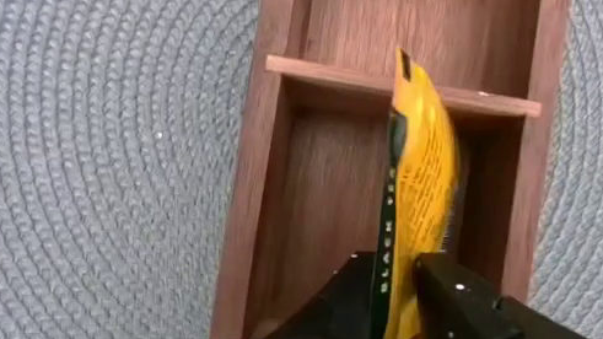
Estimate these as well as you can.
Input: Suppose the divider seen at column 319, row 73 leans over sideways onto the orange-yellow tea sachet seen at column 420, row 179. Which side of the divider seen at column 319, row 73 should be propped, right or left, camera's view?
a. right
b. left
Output: a
Input: Would swinging the camera right bring the orange-yellow tea sachet seen at column 420, row 179 closer to the middle of the image?
a. yes
b. no
Output: a
